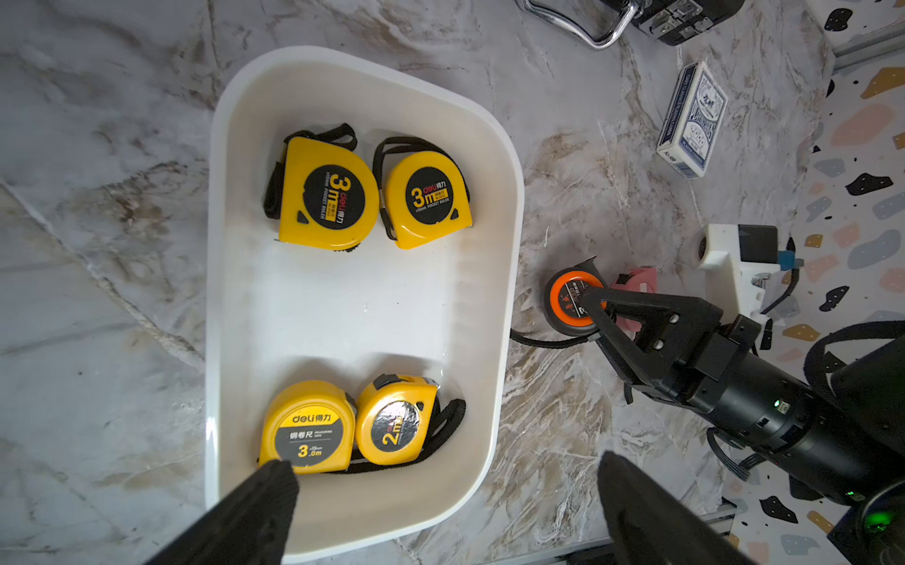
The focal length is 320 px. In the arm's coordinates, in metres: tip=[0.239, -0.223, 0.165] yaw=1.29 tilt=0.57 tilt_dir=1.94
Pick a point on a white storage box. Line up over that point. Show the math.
White storage box: pixel (341, 318)
Where the gripper would land: (353, 342)
Gap right in the image ≈ -0.008 m
Gap up in the image ≈ 0.016 m
Image right, in the arm's axes = (cos(yaw), sin(yaw)) = (cos(1.29), sin(1.29)) = (0.277, 0.961)
Image up, in the arm's axes = (-sin(yaw), cos(yaw)) = (-0.961, 0.277)
Move = gap right * image right + gap up * image up = -0.008 * (0.277, 0.961) + 0.016 * (-0.961, 0.277) = (-0.018, -0.003) m
Goal = tip + move = (0.239, -0.223) + (-0.018, -0.003) = (0.221, -0.226) m
Length of the move = sqrt((-0.018)^2 + (-0.003)^2) = 0.018 m
Lined up already (within 0.02 m)? 0.018 < 0.02, so yes
